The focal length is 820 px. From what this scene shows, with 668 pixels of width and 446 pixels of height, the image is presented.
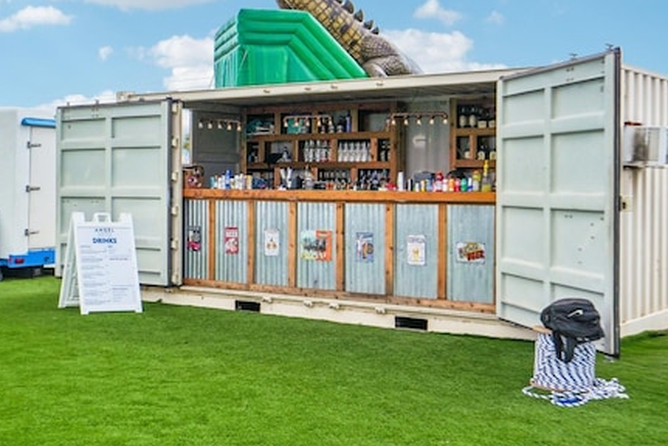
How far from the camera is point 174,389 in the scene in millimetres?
5961

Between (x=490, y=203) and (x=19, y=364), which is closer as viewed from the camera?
(x=19, y=364)

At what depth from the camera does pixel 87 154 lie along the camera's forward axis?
10696 millimetres

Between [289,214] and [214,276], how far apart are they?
1351 mm

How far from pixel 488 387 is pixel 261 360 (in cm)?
196

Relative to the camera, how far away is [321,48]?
48.3 feet

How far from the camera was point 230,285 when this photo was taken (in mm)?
10129

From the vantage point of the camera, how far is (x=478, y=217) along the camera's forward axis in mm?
8637

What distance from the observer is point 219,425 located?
5098 mm

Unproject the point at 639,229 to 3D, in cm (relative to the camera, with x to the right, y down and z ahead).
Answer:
(288, 6, 798)

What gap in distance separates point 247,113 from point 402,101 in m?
2.35

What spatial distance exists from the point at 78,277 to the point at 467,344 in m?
4.67

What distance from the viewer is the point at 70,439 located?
4.80 metres

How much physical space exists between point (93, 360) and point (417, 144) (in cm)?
542

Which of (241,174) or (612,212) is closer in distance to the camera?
(612,212)

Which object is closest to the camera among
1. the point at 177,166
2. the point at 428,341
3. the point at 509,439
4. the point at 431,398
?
the point at 509,439

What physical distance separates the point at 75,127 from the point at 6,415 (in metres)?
6.23

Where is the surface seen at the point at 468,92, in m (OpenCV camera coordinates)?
(1.64, -1.60, 10.12)

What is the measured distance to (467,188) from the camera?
9033 millimetres

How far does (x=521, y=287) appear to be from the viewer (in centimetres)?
804

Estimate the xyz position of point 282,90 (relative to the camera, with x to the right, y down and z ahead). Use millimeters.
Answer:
(-610, -1581, 9709)

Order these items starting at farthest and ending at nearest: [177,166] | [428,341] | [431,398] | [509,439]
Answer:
1. [177,166]
2. [428,341]
3. [431,398]
4. [509,439]

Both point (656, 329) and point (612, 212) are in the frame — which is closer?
point (612, 212)
